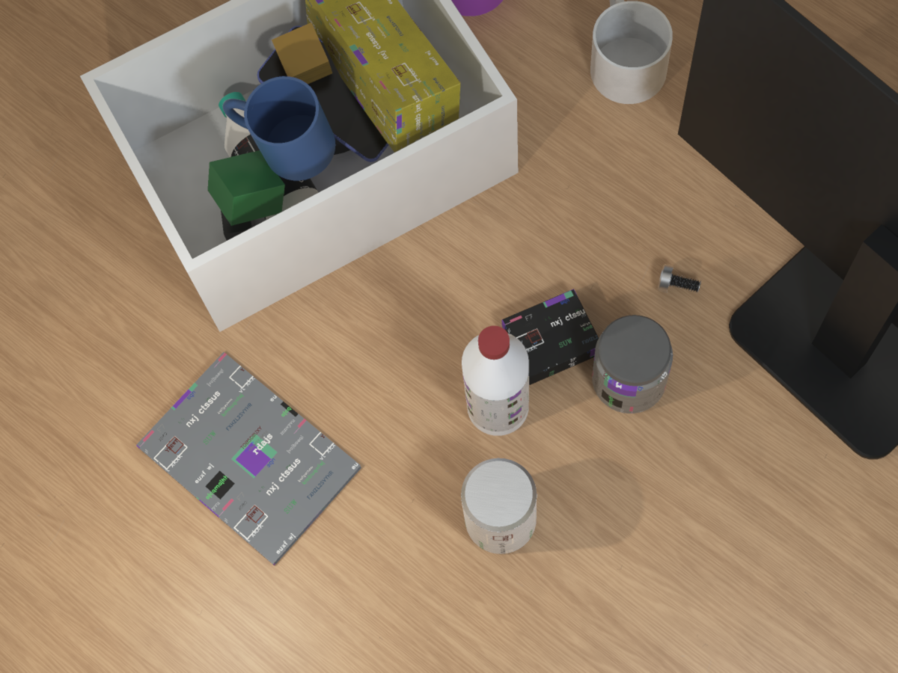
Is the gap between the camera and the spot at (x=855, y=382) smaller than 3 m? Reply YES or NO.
YES.
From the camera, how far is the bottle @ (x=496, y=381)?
Roughly 1.48 m.
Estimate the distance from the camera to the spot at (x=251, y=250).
I'd say 1.56 m.
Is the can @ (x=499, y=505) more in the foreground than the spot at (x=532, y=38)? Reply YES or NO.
YES.
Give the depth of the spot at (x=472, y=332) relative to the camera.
The depth is 1.67 m.
